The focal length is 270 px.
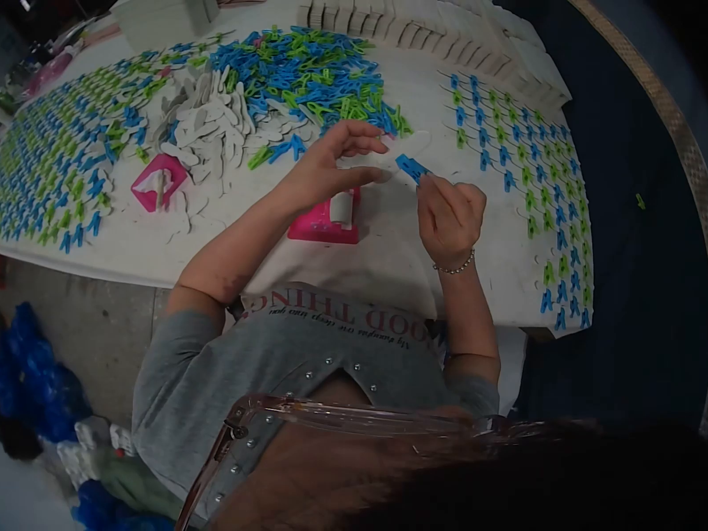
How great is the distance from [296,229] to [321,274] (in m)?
0.08

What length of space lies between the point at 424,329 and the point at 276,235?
0.21m

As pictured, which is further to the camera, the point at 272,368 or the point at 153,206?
the point at 153,206

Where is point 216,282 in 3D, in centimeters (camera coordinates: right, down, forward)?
(-17.2, 2.1, 31.1)

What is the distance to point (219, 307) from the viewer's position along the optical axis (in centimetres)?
33.7

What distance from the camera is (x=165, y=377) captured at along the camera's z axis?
6.75 inches

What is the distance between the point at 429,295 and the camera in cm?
46.7

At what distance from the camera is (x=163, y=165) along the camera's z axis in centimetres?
39.9

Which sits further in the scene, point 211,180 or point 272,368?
point 211,180

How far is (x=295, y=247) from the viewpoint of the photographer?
1.457 ft

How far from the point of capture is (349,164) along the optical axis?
0.46 metres

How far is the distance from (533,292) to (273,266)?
533 millimetres

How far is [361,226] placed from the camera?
462 millimetres

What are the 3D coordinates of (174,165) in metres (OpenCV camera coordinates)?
(-0.330, -0.192, 0.402)

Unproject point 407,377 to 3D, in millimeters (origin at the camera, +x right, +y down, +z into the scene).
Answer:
(56, 112, 257)

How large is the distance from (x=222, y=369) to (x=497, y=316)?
1.615ft

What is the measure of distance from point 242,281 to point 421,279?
296 mm

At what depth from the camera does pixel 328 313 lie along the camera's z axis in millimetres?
283

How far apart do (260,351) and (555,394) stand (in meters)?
0.85

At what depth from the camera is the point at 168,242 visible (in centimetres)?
40.4
